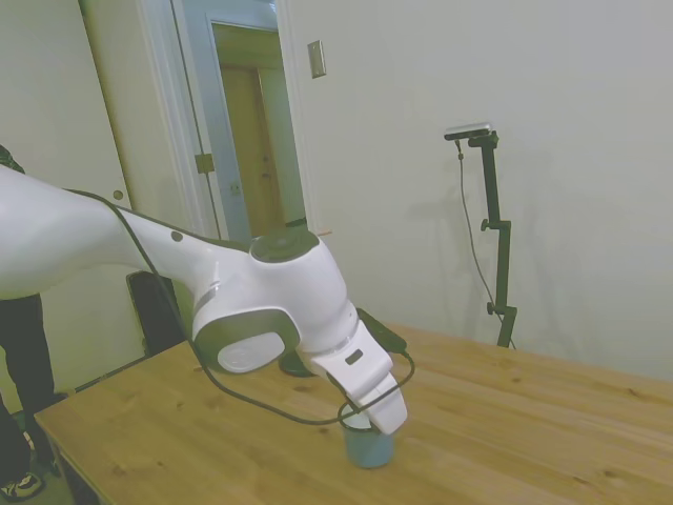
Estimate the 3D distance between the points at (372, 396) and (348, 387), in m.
0.034
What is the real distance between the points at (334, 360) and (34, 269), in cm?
30.0
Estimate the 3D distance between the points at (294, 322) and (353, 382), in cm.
9.3
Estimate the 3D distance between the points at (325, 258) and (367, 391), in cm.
16.1
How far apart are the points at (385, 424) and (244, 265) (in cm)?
24.3
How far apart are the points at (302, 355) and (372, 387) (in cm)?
9.1
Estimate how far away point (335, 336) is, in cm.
46.5
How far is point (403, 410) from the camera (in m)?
0.485
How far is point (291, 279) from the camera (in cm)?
41.3
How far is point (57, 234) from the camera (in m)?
0.348
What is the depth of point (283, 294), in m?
0.421
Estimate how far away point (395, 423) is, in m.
0.483
